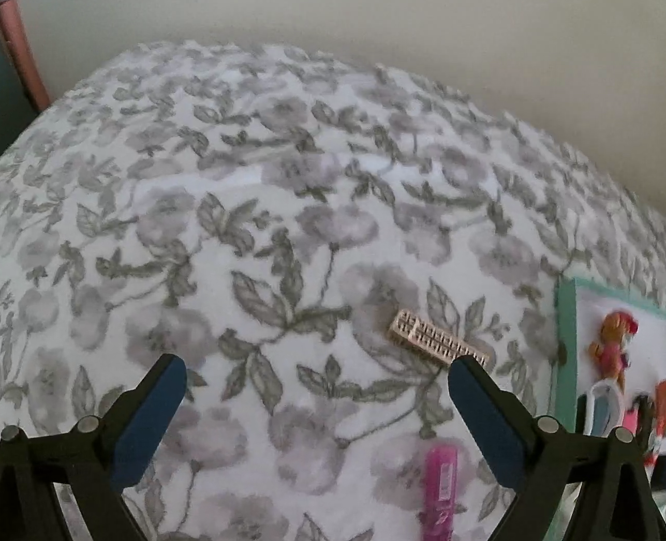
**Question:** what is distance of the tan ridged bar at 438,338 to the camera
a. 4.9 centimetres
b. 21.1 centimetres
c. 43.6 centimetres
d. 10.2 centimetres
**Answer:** b

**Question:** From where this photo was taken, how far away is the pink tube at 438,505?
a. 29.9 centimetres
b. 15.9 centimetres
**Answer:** b

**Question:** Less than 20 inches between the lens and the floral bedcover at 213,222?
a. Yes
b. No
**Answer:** a

